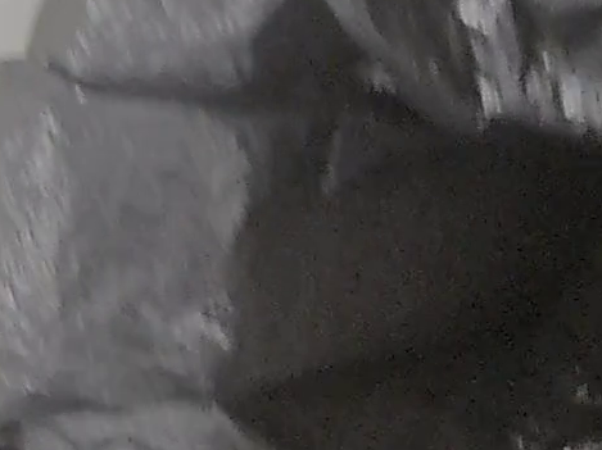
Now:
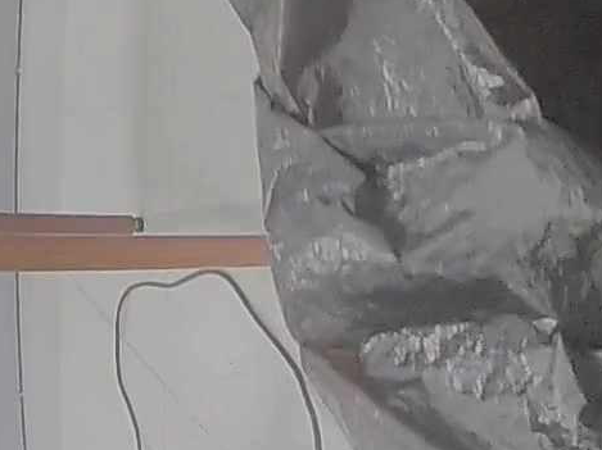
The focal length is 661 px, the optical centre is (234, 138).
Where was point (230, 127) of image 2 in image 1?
hidden
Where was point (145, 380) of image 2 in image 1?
hidden
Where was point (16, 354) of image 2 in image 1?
out of view
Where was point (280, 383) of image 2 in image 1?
out of view
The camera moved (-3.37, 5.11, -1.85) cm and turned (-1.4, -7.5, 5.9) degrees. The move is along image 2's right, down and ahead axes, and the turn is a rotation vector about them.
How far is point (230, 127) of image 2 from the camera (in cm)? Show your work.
Same point in image 1: hidden, so can't triangulate
Estimated depth: about 67.0 cm
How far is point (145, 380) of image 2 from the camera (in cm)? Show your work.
Same point in image 1: hidden, so can't triangulate
Estimated depth: about 89.0 cm
